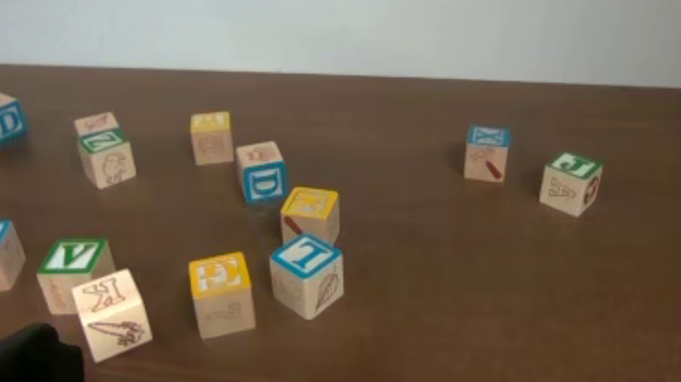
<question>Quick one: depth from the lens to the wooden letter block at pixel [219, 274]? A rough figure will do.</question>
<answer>13 in</answer>
